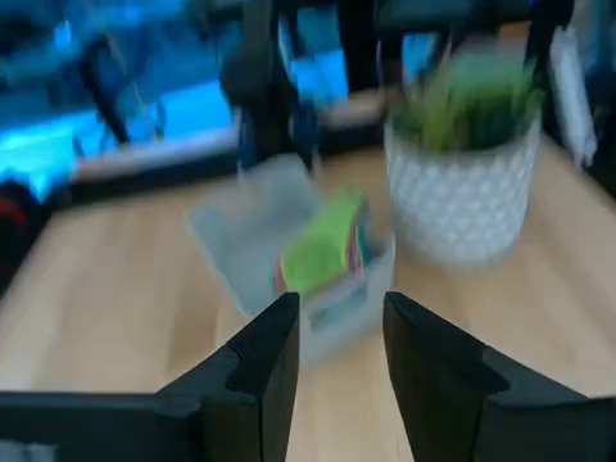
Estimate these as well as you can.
Query: For the green plant, what's the left/right correction for the gripper, in mm? Roughly is fine. Spell it out.
Result: Right one hundred twenty-four millimetres.
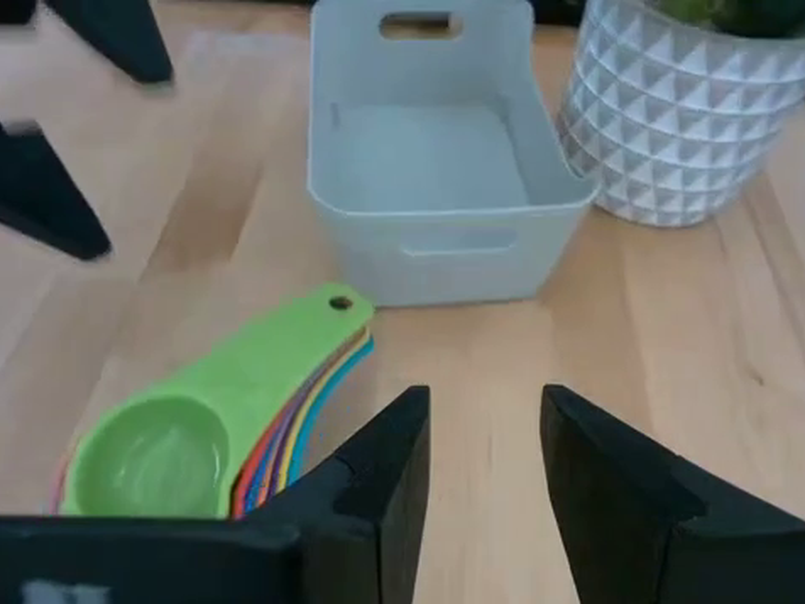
Query: For the white patterned pot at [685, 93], what's the left/right correction for the gripper, in mm? Roughly is fine. Spell it out.
Result: Right one hundred eighteen millimetres.
